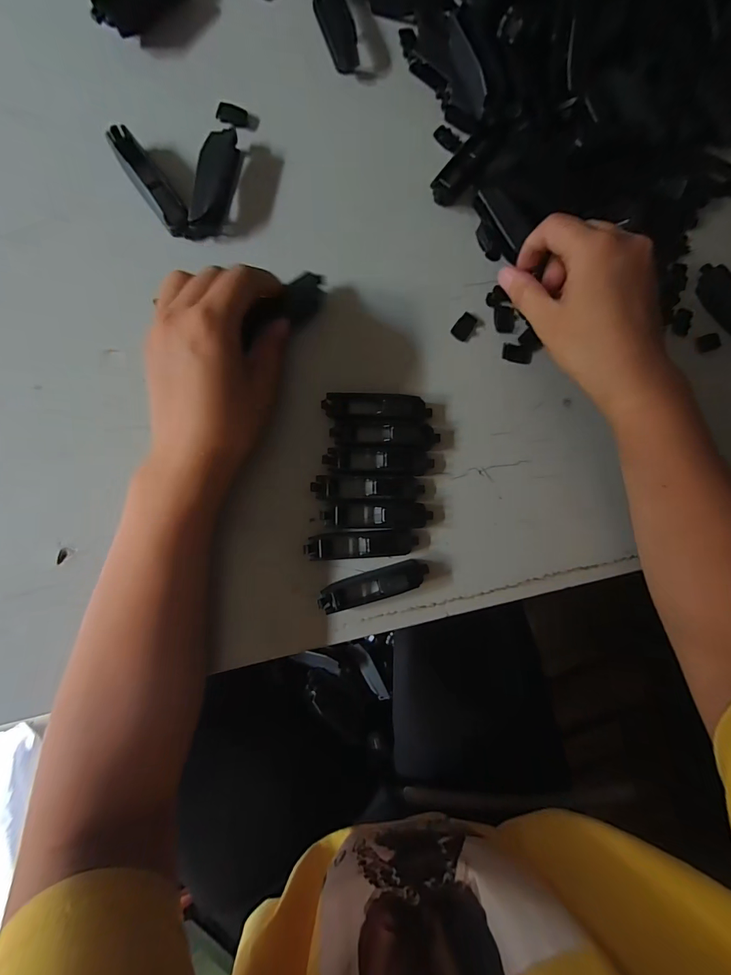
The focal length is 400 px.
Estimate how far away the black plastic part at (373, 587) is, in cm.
26.3
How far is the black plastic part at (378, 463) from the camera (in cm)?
27.0
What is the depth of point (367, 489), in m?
0.26
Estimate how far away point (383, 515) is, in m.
0.26
